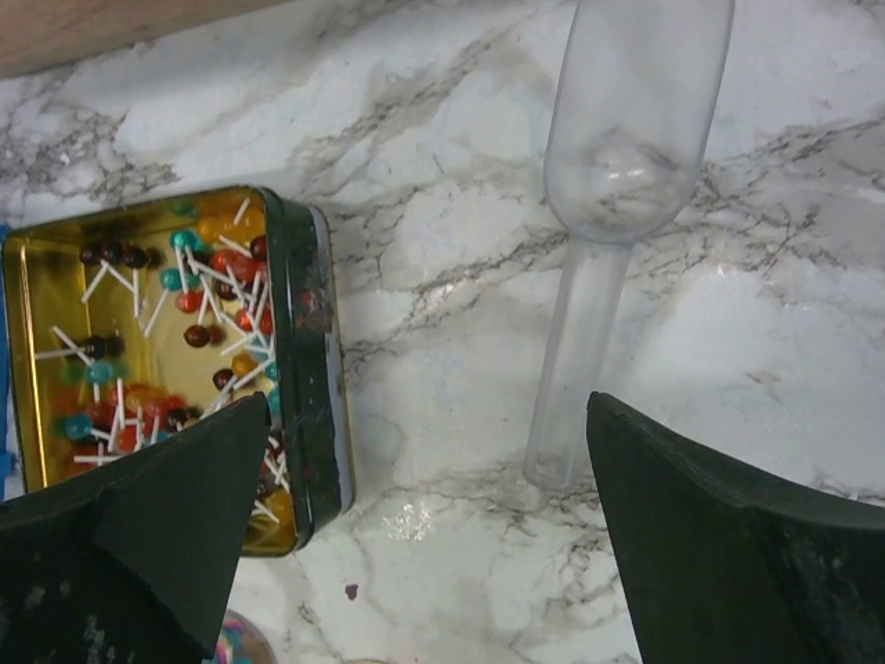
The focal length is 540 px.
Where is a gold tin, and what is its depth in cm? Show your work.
Pixel: (53, 262)
Endpoints: (12, 394), (340, 363)
Span in pixels = √((340 - 12)² + (394 - 363)²) = 329 px
True span ≈ 18.1 cm
Distance = focal length · true span / span in pixels = 540 · 18.1 / 329 = 29.7 cm
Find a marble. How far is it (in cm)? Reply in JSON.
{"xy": [394, 114], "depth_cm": 27.7}
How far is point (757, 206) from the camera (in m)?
0.232
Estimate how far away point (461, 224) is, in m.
0.270
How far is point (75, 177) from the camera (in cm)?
33.9
